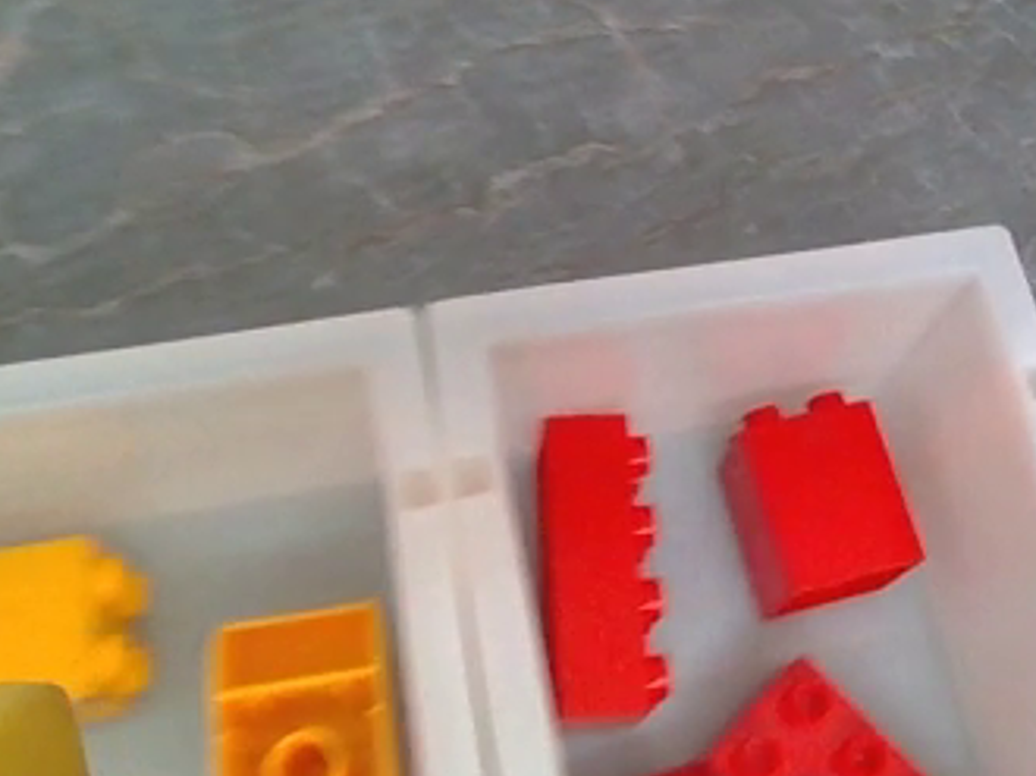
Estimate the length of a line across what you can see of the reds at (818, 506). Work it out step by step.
Physical size ≈ 4.2 cm
Opposite edges: (787, 412), (849, 597)
Size in the image = √((849 - 787)² + (597 - 412)²) = 195 px
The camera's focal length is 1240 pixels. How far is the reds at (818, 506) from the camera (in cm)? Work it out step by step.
Distance = focal length × physical size / size in the image = 1240 × 4.2 / 195 = 26.7 cm
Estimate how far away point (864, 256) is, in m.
0.25
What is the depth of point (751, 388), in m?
0.27
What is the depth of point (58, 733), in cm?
9.3
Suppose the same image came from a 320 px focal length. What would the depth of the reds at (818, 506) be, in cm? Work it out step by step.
Distance = focal length × physical size / size in the image = 320 × 4.2 / 195 = 6.9 cm
